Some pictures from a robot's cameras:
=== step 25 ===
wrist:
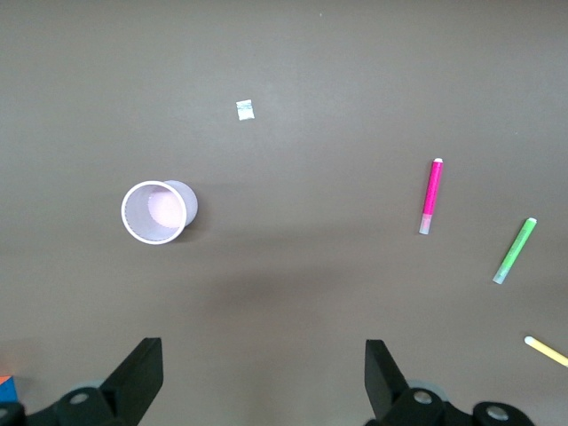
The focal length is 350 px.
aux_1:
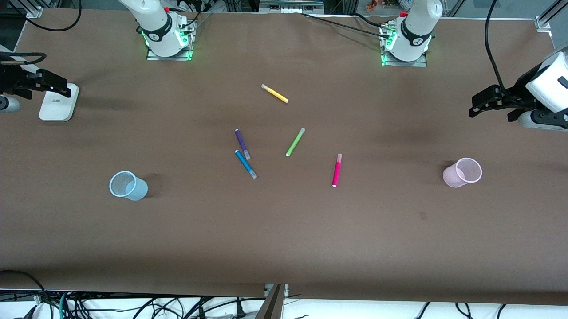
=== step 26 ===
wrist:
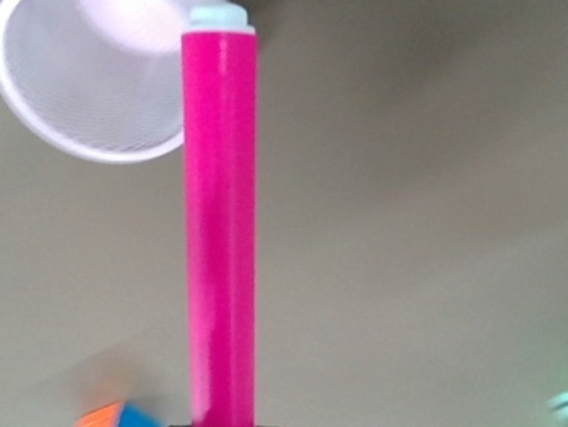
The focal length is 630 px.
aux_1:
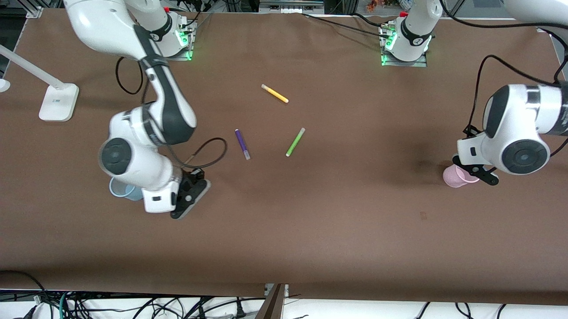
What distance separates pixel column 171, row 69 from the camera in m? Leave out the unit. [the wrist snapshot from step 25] 0.536
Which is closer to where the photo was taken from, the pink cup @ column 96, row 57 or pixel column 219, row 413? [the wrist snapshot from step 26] pixel column 219, row 413
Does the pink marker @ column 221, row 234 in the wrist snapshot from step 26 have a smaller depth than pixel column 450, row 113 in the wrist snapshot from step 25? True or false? true
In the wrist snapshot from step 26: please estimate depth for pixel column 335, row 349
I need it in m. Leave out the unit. 0.533
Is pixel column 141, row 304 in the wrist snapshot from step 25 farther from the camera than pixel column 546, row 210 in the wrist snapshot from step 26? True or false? true
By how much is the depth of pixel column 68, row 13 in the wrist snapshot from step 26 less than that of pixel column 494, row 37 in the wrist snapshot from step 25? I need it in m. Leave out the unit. 0.247
